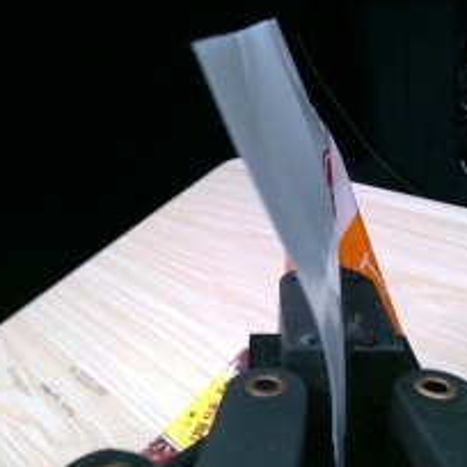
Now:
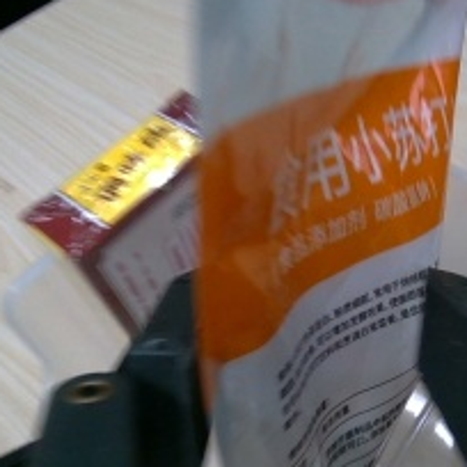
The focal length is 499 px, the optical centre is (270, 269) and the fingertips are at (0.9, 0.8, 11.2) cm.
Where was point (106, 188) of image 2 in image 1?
[195, 432]
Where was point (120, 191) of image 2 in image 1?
[203, 433]
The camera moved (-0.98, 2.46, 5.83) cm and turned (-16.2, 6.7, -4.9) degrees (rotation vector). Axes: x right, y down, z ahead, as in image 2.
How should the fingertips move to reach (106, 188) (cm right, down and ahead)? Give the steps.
In image 1: (195, 432)
Lens distortion: small
With the camera's turn undone = (195, 432) rotated by (16.2, -6.7, 4.9) degrees = (131, 278)
Parallax in y = 278 - 188 = 90 px
Pixels from centre = 278 - 269 = 9 px
Depth = (focal length · move down - pixels from centre · move ahead) / parallax = (499 · 2.46 - 9 · 5.83) / 90 = (1227.54 - 52.47) / 90 = 1175.07 / 90 = 13.1 cm
Right of the camera = (x - centre x) · depth / focal length = (106 - 270) · 13.1 / 499 = -4.3 cm
Down from the camera = (y - centre y) · depth / focal length = (188 - 269) · 13.1 / 499 = -2.1 cm
From the fingertips = (right, down, depth) - fingertips = (-4.3, -2.1, 13.1) - (0.9, 0.8, 11.2) = (-5.2, -2.9, 1.9) cm
Between the fingers? no
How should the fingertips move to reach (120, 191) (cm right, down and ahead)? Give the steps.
In image 1: (203, 433)
Lens distortion: small
With the camera's turn undone = (203, 433) rotated by (16.2, -6.7, 4.9) degrees = (139, 280)
Parallax in y = 280 - 191 = 89 px
Pixels from centre = 280 - 269 = 11 px
Depth = (focal length · move down - pixels from centre · move ahead) / parallax = (499 · 2.46 - 11 · 5.83) / 89 = (1227.54 - 64.13) / 89 = 1163.41 / 89 = 13.1 cm
Right of the camera = (x - centre x) · depth / focal length = (120 - 270) · 13.1 / 499 = -3.9 cm
Down from the camera = (y - centre y) · depth / focal length = (191 - 269) · 13.1 / 499 = -2.0 cm
From the fingertips = (right, down, depth) - fingertips = (-3.9, -2.0, 13.1) - (0.9, 0.8, 11.2) = (-4.8, -2.8, 1.9) cm
Between the fingers? no
